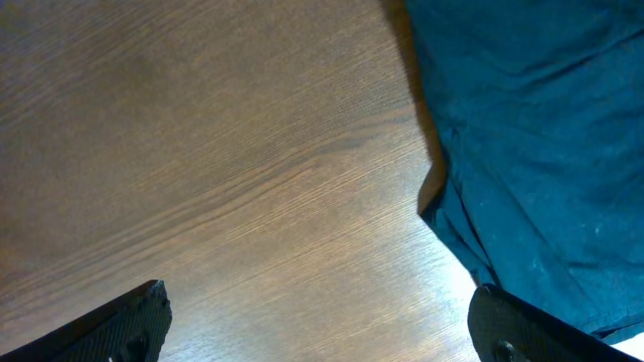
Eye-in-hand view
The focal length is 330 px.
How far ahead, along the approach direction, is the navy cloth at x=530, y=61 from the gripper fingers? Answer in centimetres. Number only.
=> 20.9
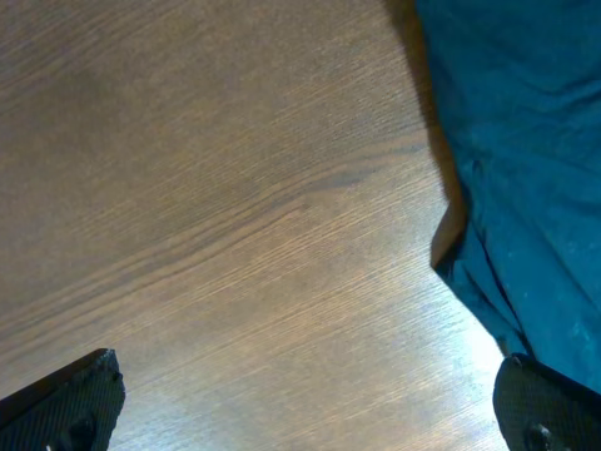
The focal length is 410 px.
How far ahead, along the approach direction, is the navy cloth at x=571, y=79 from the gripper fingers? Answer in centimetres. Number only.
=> 20.9
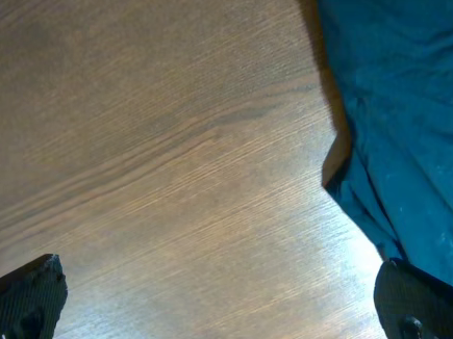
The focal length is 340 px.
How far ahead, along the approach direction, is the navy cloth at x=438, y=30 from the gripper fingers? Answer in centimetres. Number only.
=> 20.9
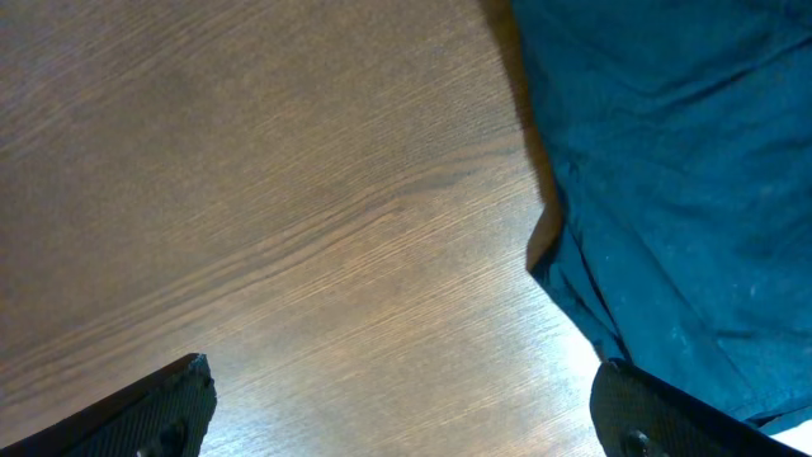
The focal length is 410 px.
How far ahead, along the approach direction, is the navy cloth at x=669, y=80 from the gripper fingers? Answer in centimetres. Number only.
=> 20.9
